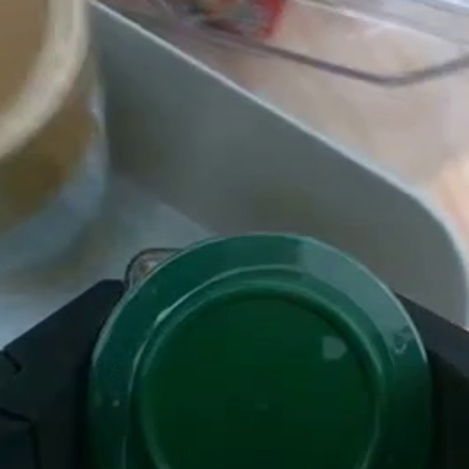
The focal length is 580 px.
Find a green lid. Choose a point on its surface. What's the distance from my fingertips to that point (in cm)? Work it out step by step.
Where the fingertips would meet: pixel (249, 303), depth ≈ 10.9 cm
Green lid: pixel (262, 379), depth ≈ 7.3 cm
Ahead = object depth - fingertip depth = 7.3 - 10.9 = -3.6 cm
Right of the fingertips ≈ -0.2 cm
Down from the fingertips ≈ 0.4 cm
Straight-line distance = sqrt(ahead^2 + right^2 + down^2) = sqrt((-3.6)^2 + (-0.2)^2 + 0.4^2) = 3.6 cm
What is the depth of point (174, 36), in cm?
22.5
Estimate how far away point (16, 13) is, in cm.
9.1
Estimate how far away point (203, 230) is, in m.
0.193
